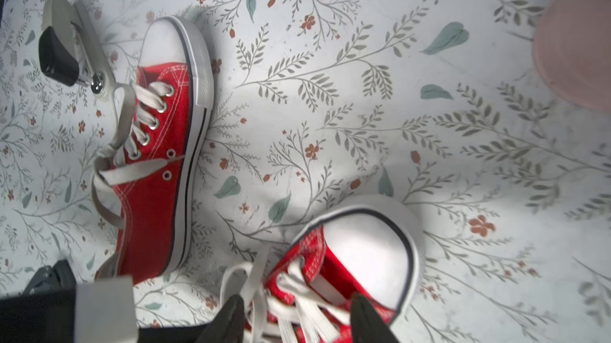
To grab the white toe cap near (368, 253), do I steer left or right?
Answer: right
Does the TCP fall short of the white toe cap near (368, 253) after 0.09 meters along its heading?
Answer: Nope
